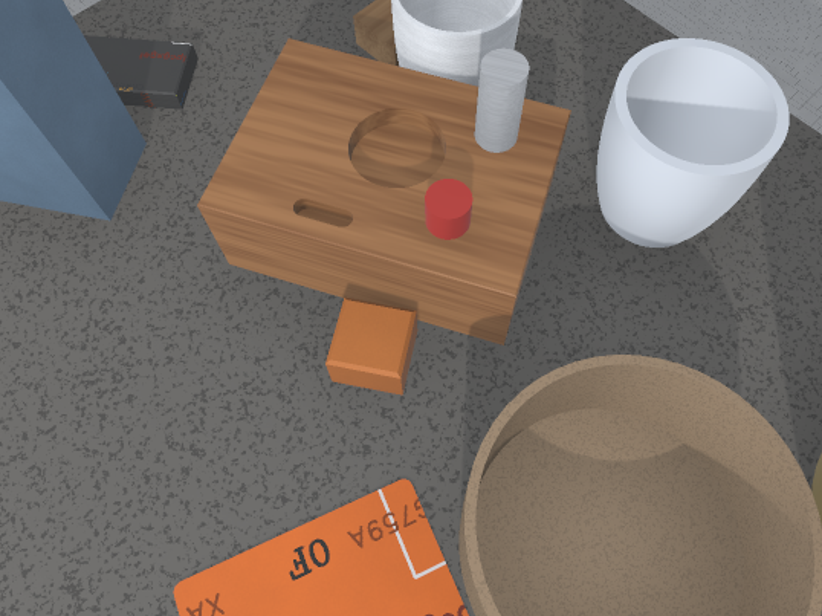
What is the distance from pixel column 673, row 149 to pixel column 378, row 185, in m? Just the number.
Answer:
0.133
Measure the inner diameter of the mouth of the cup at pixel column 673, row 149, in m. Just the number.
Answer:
0.052
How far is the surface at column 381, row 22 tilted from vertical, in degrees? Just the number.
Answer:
90
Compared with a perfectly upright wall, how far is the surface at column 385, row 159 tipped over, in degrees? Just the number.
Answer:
90
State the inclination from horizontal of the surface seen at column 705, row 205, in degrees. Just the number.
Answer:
87
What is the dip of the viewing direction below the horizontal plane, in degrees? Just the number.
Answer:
66
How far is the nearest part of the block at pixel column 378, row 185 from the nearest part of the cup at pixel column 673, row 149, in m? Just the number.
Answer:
0.013
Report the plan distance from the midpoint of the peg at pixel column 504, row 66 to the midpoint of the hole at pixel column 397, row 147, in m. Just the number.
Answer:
0.037
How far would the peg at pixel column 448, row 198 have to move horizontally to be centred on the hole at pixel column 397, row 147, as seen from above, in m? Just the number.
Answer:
0.036
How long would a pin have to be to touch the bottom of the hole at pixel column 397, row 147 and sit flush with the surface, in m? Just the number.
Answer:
0.009
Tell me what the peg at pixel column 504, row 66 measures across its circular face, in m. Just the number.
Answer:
0.016
